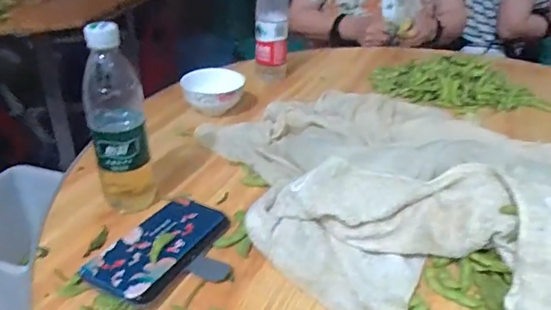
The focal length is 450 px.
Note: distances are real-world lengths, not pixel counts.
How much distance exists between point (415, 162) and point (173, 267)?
301mm

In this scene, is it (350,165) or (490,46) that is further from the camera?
(490,46)

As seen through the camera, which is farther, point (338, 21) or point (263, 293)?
point (338, 21)

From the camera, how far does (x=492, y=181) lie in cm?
46.8

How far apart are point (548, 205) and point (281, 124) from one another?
0.384 m

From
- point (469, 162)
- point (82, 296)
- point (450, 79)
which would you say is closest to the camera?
point (82, 296)

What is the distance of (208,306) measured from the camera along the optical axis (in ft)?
1.464

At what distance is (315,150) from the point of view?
0.578m

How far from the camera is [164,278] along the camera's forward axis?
450 mm

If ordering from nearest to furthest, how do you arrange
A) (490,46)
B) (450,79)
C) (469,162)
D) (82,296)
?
(82,296) → (469,162) → (450,79) → (490,46)

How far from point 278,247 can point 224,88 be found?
336mm

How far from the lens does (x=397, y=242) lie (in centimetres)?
50.5

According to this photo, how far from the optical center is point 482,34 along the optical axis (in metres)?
1.580

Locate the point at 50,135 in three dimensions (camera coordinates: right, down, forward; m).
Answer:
(-0.807, -0.069, 1.603)

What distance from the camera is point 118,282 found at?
1.437ft

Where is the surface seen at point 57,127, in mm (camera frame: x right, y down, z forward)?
(-778, -100, 1597)

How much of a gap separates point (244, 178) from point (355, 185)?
189mm

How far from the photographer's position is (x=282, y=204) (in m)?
0.541

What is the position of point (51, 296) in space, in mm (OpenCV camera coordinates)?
(-220, 140, 440)

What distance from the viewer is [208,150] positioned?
69.3 centimetres

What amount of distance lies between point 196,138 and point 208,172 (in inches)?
3.80

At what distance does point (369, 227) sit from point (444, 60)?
55.6cm

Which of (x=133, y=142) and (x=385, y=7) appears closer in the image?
(x=133, y=142)
